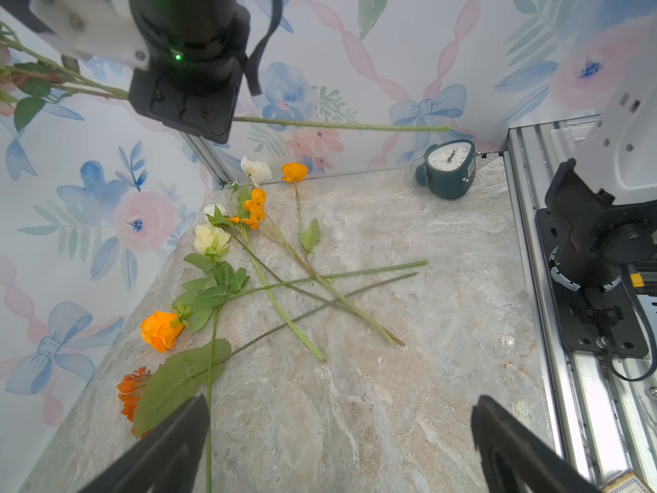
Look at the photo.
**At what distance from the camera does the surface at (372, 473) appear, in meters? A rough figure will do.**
approximately 0.29 m

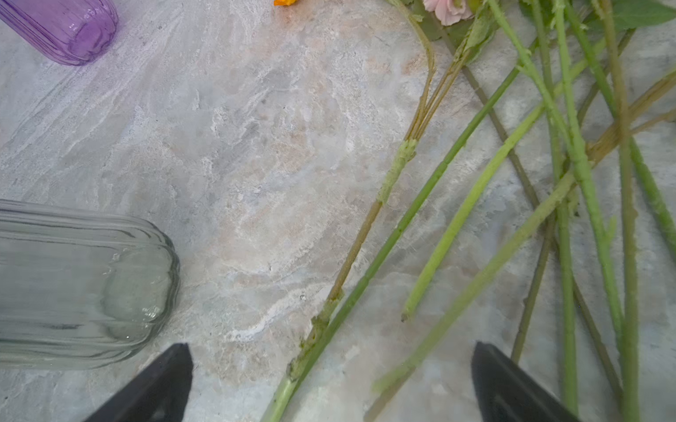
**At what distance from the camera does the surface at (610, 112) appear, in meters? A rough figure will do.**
approximately 0.20 m

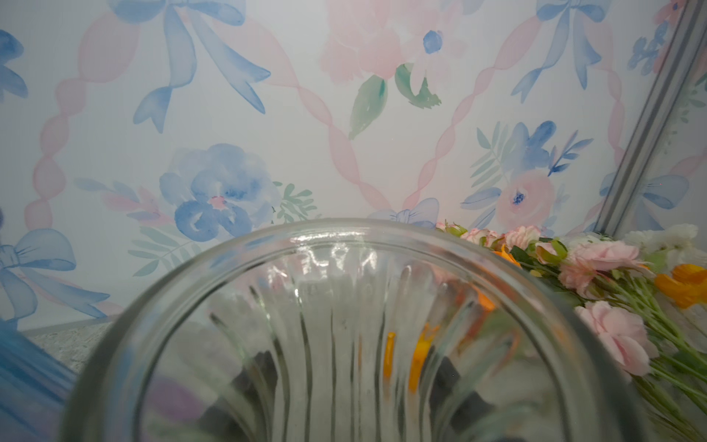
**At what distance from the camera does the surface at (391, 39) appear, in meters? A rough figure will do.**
approximately 0.34 m

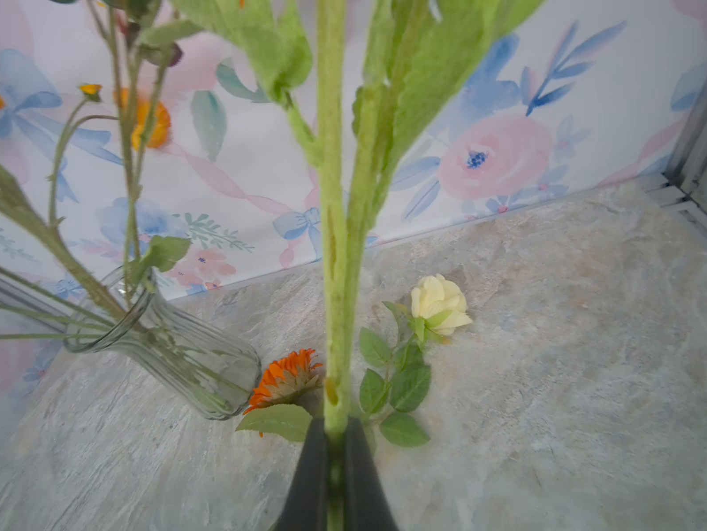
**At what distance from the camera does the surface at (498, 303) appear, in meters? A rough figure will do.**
approximately 0.38 m

